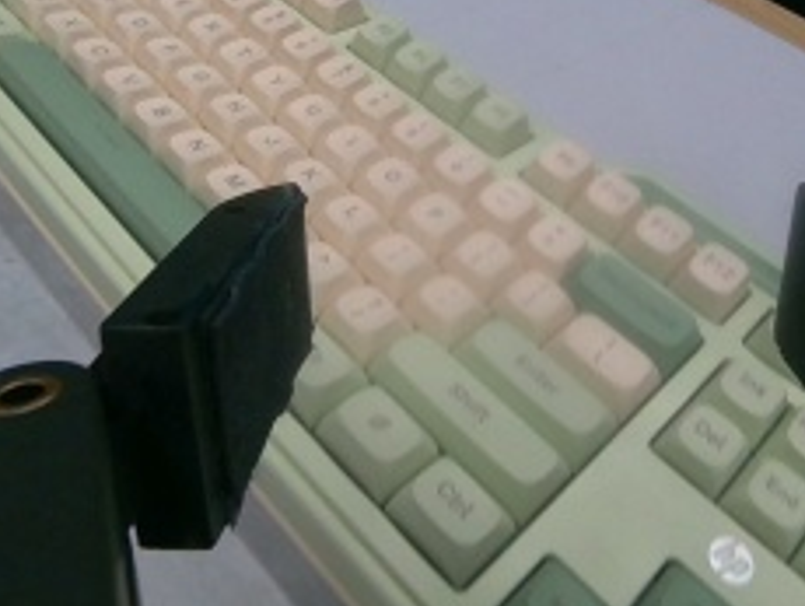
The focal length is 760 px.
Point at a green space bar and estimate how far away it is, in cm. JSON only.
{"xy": [145, 194], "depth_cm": 20.3}
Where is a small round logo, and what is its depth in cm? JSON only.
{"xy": [729, 555], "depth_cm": 16.5}
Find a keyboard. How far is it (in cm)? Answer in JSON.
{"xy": [554, 464], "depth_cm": 16.6}
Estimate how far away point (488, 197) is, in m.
0.222
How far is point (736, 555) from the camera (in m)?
0.165
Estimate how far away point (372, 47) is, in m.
0.268
